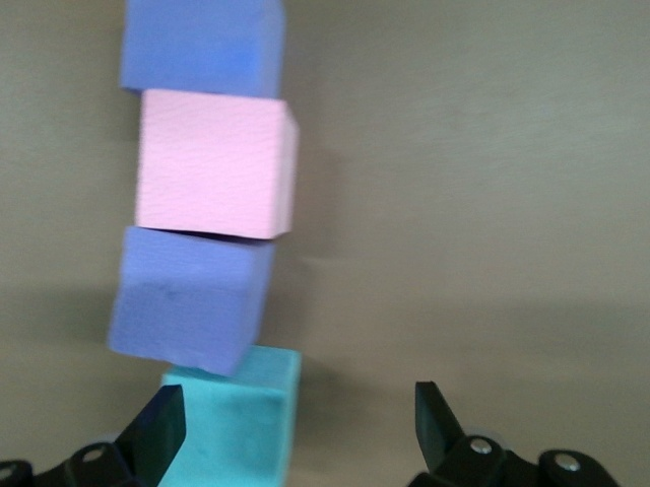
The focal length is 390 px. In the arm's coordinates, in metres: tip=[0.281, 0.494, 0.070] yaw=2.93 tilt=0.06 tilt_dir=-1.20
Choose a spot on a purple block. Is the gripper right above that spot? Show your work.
Purple block: pixel (188, 309)
Going straight down, the gripper lands at: (312, 337)
Offset right in the picture ≈ -0.050 m
Offset up in the picture ≈ 0.031 m
Picture right, in the arm's axes = (cos(yaw), sin(yaw)) = (cos(2.93), sin(2.93)) = (-0.978, 0.210)
Picture up, in the arm's axes = (-sin(yaw), cos(yaw)) = (-0.210, -0.978)
Move = offset right × picture right + offset up × picture up = -0.050 × (-0.978, 0.210) + 0.031 × (-0.210, -0.978) = (0.042, -0.041) m
Target = tip + move = (0.281, 0.494) + (0.042, -0.041) = (0.323, 0.453) m
Length of the move = √(0.042² + (-0.041)²) = 0.059 m
Lined up (within 0.02 m)? 0.059 ≥ 0.02, so no
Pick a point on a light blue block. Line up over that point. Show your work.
Light blue block: pixel (240, 416)
Going straight down, the gripper lands at: (312, 337)
Offset right in the picture ≈ -0.029 m
Offset up in the picture ≈ -0.018 m
Picture right, in the arm's axes = (cos(yaw), sin(yaw)) = (cos(2.93), sin(2.93)) = (-0.978, 0.210)
Picture up, in the arm's axes = (-sin(yaw), cos(yaw)) = (-0.210, -0.978)
Move = offset right × picture right + offset up × picture up = -0.029 × (-0.978, 0.210) + (-0.018) × (-0.210, -0.978) = (0.032, 0.012) m
Target = tip + move = (0.281, 0.494) + (0.032, 0.012) = (0.313, 0.506) m
Length of the move = √(0.032² + 0.012²) = 0.034 m
Lined up before moving (within 0.02 m)? 0.034 ≥ 0.02, so no
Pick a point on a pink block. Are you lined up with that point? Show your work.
Pink block: pixel (217, 152)
Going straight down, the gripper lands at: (312, 337)
Offset right in the picture ≈ -0.033 m
Offset up in the picture ≈ 0.098 m
Picture right, in the arm's axes = (cos(yaw), sin(yaw)) = (cos(2.93), sin(2.93)) = (-0.978, 0.210)
Picture up, in the arm's axes = (-sin(yaw), cos(yaw)) = (-0.210, -0.978)
Move = offset right × picture right + offset up × picture up = -0.033 × (-0.978, 0.210) + 0.098 × (-0.210, -0.978) = (0.012, -0.103) m
Target = tip + move = (0.281, 0.494) + (0.012, -0.103) = (0.293, 0.391) m
Length of the move = √(0.012² + (-0.103)²) = 0.104 m
Lined up (within 0.02 m)? 0.104 ≥ 0.02, so no
